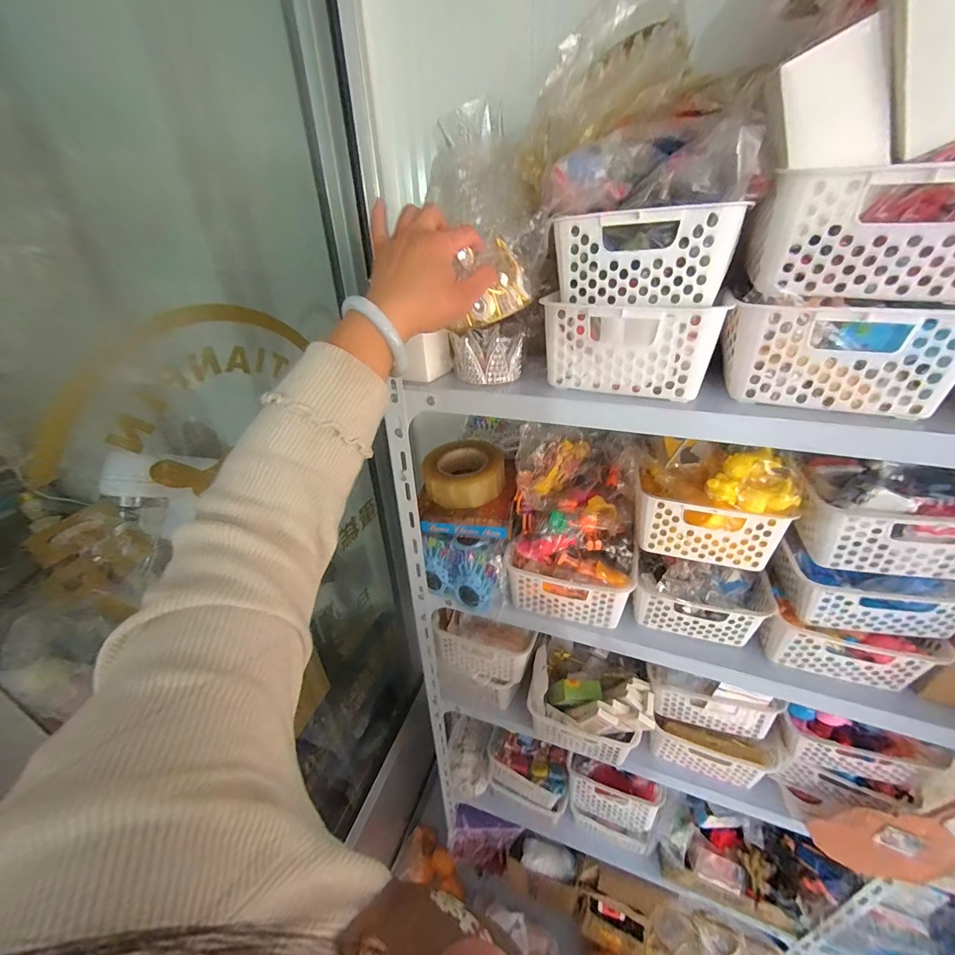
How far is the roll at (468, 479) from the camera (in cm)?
66.3
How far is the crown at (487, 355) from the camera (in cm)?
51.2
